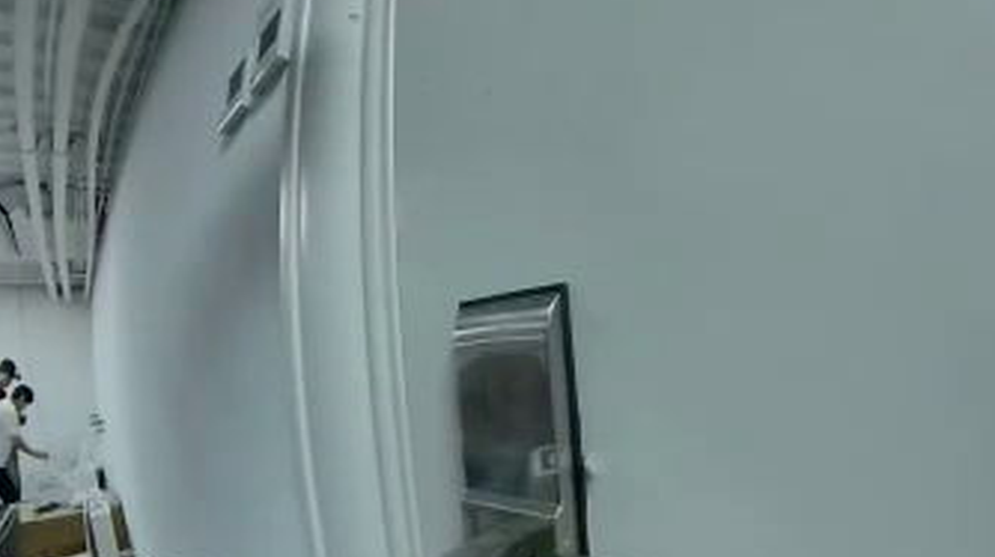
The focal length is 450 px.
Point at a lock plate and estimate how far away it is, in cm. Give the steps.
Location: (519, 412)
Opposite edges: (509, 295), (524, 521)
Apparent size = √((524 − 509)² + (521 − 295)²) = 226 px
True size ≈ 11.2 cm
Distance from the camera = focal length × true size / apparent size = 450 × 11.2 / 226 = 22.3 cm
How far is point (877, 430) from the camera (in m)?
0.134
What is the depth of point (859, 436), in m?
0.138
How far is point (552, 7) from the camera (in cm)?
20.7
